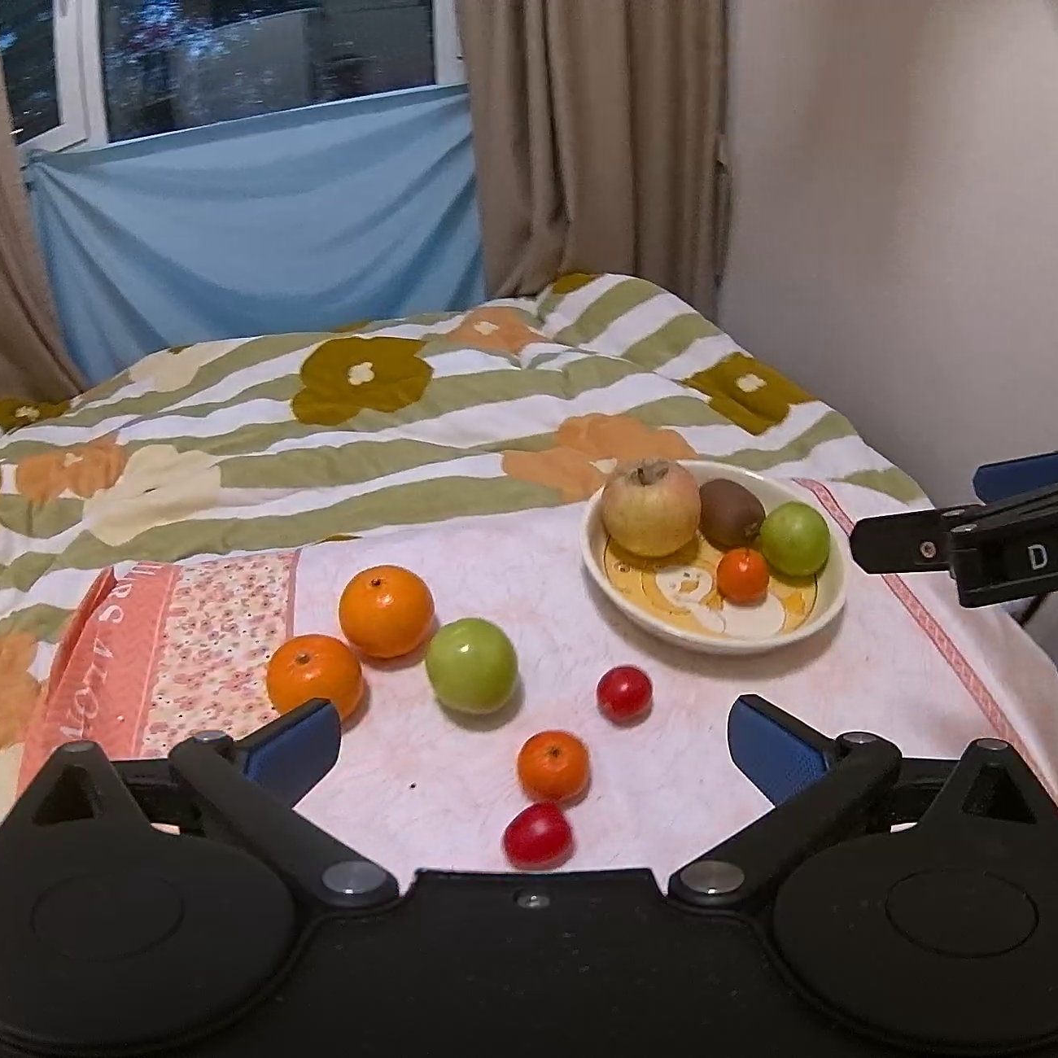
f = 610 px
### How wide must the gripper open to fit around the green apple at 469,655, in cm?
5.0

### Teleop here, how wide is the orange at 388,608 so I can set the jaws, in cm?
5.9

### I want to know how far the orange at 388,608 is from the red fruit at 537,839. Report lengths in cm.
16.4

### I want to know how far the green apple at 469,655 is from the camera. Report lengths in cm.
32.6

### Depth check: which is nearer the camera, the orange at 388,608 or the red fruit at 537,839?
red fruit

